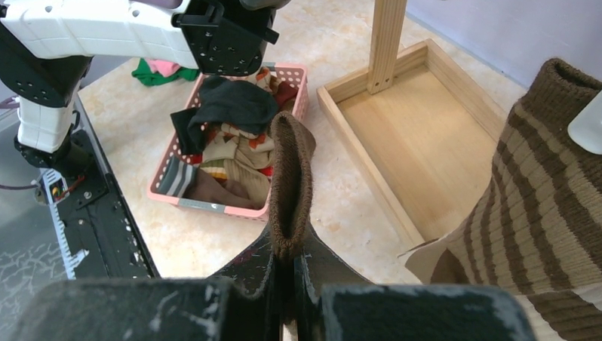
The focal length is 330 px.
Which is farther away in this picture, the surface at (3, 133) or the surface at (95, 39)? surface at (3, 133)
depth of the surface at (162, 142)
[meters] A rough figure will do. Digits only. 0.67
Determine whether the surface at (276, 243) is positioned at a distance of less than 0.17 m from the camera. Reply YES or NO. YES
